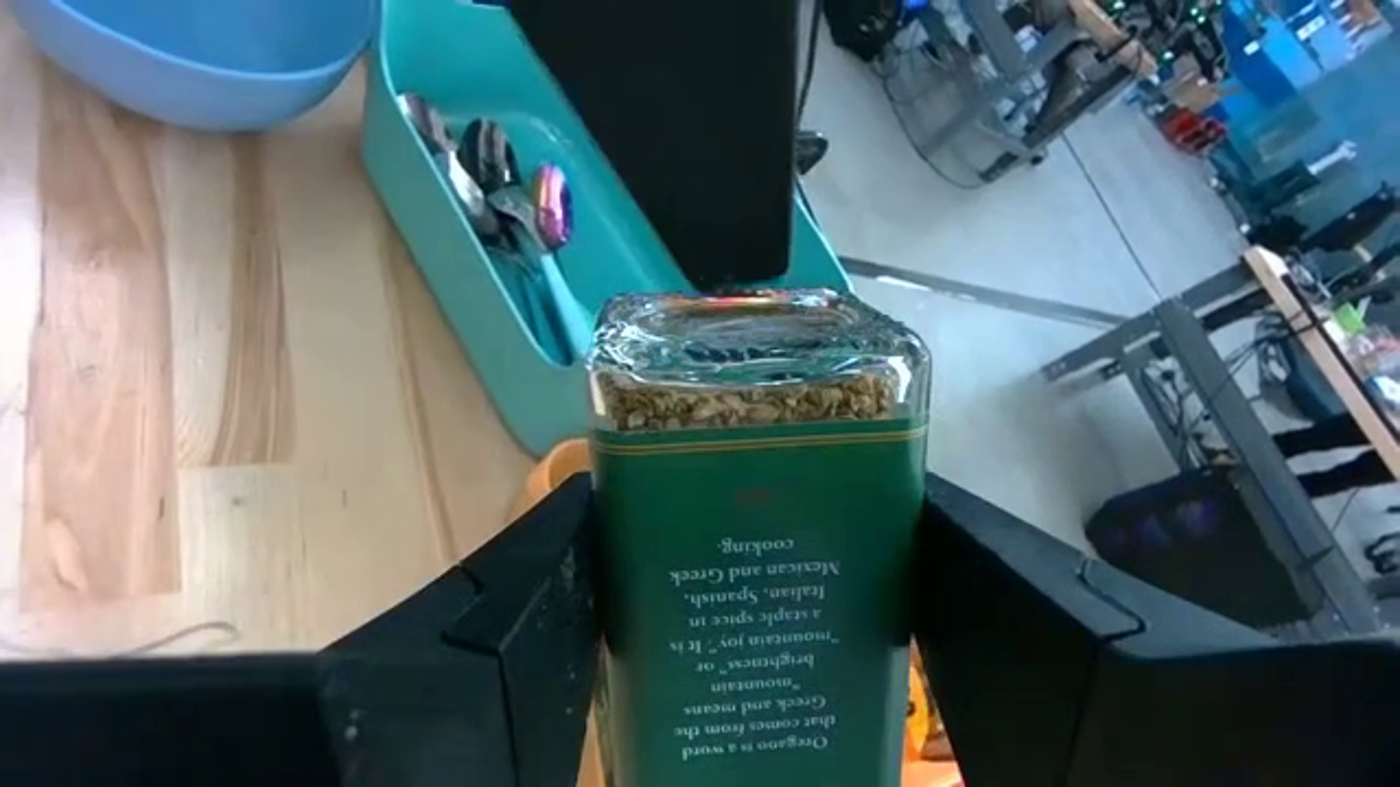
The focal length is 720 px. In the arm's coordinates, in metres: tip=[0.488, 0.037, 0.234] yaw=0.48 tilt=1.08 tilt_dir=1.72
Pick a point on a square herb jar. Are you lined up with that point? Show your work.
Square herb jar: at (755, 549)
Spot straight below the gripper: (765, 508)
Gap right in the image: about -0.012 m
Gap up in the image: about -0.015 m
Image right, in the arm's axes = (cos(yaw), sin(yaw)) = (cos(0.48), sin(0.48)) = (0.887, 0.462)
Image up, in the arm's axes = (-sin(yaw), cos(yaw)) = (-0.462, 0.887)
Move = gap right * image right + gap up * image up = -0.012 * (0.887, 0.462) + (-0.015) * (-0.462, 0.887) = (-0.004, -0.019) m
Goal = tip + move = (0.488, 0.037) + (-0.004, -0.019) = (0.484, 0.018) m
Length of the move = sqrt((-0.004)^2 + (-0.019)^2) = 0.019 m
Lined up (within 0.02 m)? 0.019 < 0.02, so yes
